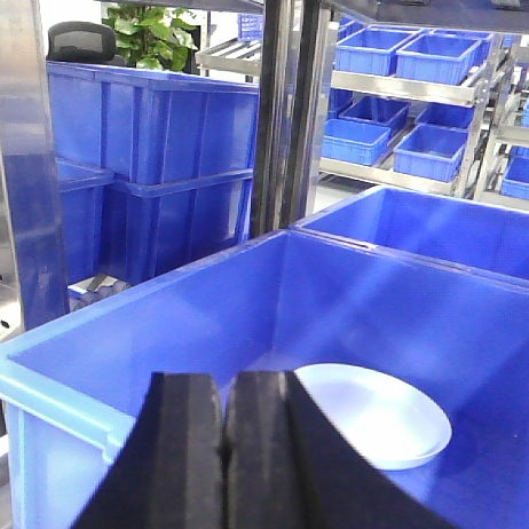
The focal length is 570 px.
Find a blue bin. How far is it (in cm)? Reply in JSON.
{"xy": [117, 412], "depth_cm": 31.7}
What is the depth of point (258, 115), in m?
0.974
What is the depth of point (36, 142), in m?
0.466
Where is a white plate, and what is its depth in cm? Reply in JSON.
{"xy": [383, 421], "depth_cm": 57.7}
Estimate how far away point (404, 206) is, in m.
1.079
